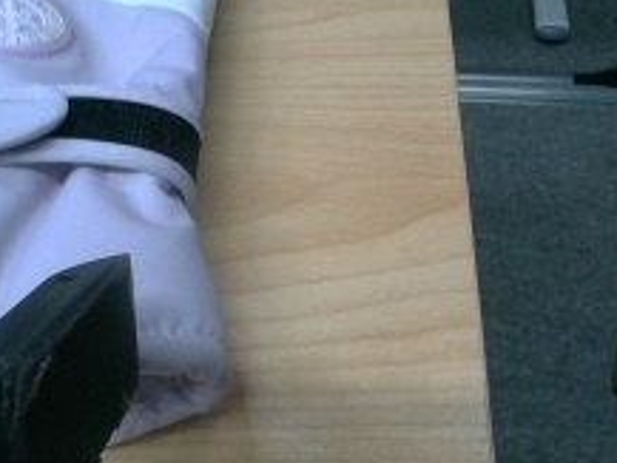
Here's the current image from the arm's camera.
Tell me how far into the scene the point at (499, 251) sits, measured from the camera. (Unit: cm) 99.8 centimetres
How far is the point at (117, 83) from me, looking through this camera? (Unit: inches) 6.6 inches
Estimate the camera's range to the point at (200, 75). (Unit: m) 0.175 metres
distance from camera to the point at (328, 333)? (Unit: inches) 5.6 inches
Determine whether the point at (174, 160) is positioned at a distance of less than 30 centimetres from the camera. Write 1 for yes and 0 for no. 1
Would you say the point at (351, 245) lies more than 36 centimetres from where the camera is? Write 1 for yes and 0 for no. 0
